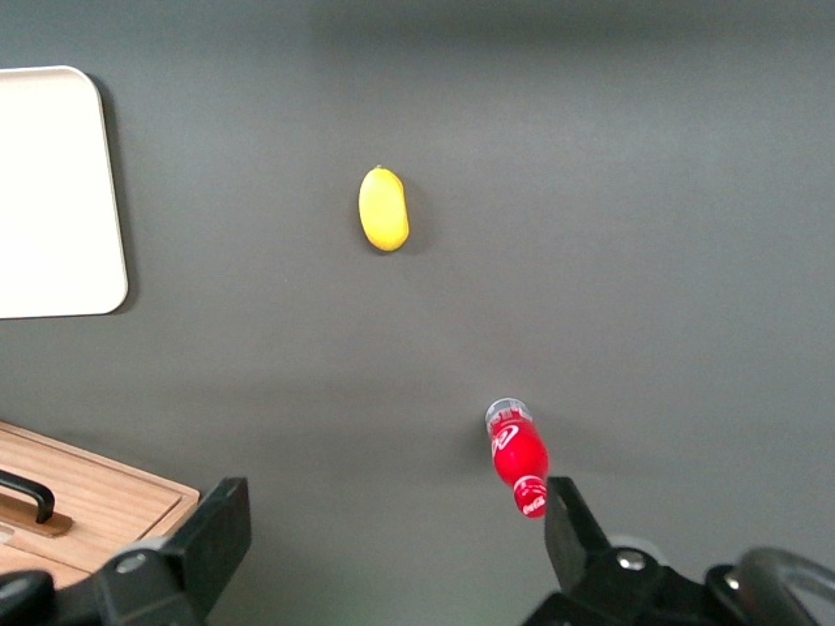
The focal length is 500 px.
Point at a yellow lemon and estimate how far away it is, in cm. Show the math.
Location: (384, 210)
Endpoints: (376, 167), (390, 251)
Apparent size = sqrt((390 - 376)**2 + (251 - 167)**2) = 85 px
True size ~ 8.7 cm
Distance = focal length * true size / apparent size = 500 * 8.7 / 85 = 51.2 cm
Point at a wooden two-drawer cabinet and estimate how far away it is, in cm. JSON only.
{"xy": [77, 502], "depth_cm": 52.4}
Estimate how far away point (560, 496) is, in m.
0.122
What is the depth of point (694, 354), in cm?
56.7
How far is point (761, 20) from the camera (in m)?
0.509
